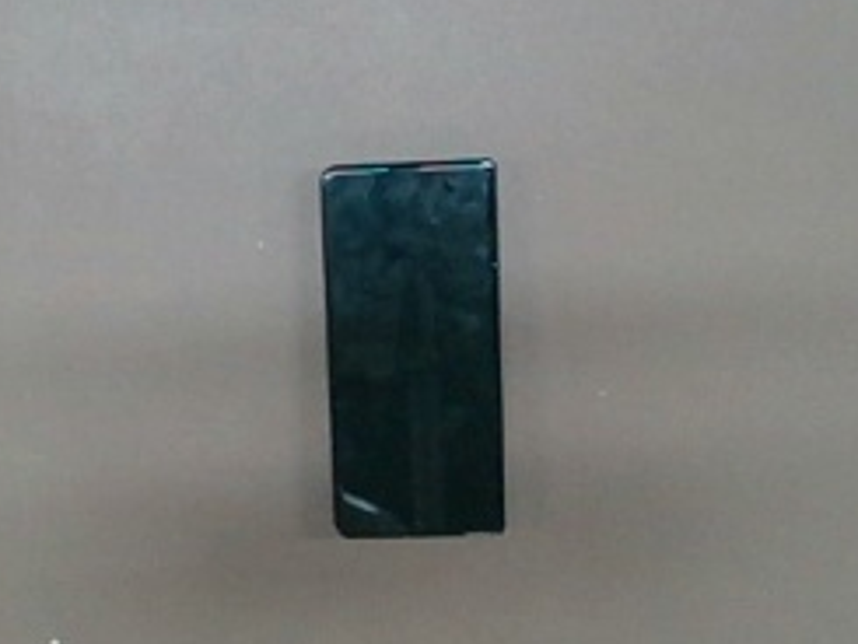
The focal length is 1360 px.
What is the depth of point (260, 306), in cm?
57.0
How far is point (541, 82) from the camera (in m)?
0.555
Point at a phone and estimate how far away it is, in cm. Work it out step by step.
Location: (407, 225)
Edge pixels: (406, 161), (422, 532)
Apparent size = √((422 − 406)² + (532 − 161)²) = 371 px
Actual size ≈ 15.6 cm
Depth = focal length × actual size ÷ apparent size = 1360 × 15.6 ÷ 371 = 57.2 cm
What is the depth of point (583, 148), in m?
0.558
